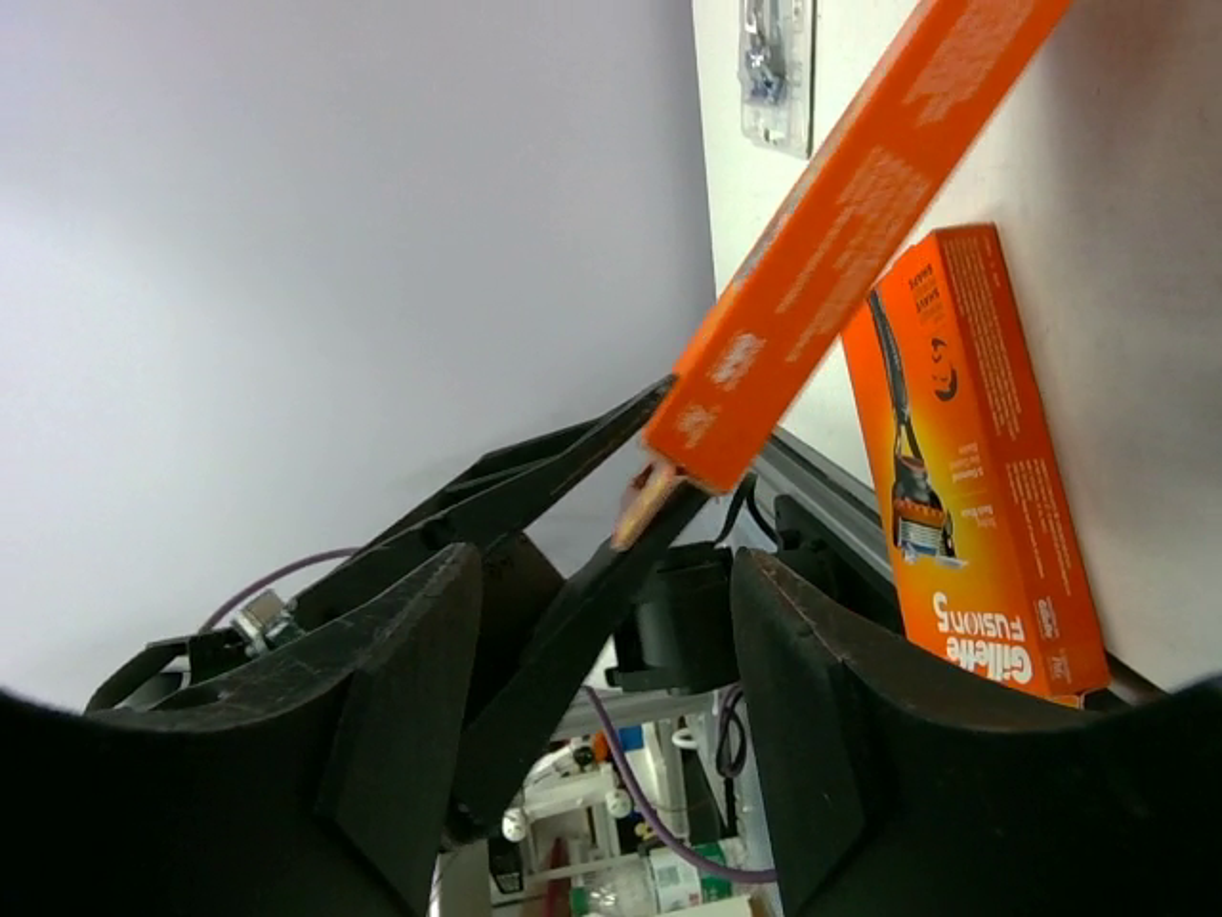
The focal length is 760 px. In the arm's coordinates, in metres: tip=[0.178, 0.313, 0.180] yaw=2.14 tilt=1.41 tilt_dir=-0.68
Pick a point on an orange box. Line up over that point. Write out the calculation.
Orange box: pixel (986, 558)
Spot straight below the gripper: right of the image
Gap right in the image ≈ -0.006 m
Gap up in the image ≈ -0.132 m
Image right, in the arm's axes = (cos(yaw), sin(yaw)) = (cos(2.14), sin(2.14)) = (-0.539, 0.842)
Image up, in the arm's axes = (-sin(yaw), cos(yaw)) = (-0.842, -0.539)
Move = gap right × image right + gap up × image up = -0.006 × (-0.539, 0.842) + (-0.132) × (-0.842, -0.539) = (0.114, 0.066) m
Target = tip + move = (0.178, 0.313) + (0.114, 0.066) = (0.292, 0.379) m
Distance to move = √(0.114² + 0.066²) = 0.132 m
Lined up before moving (within 0.02 m)? 0.132 ≥ 0.02, so no
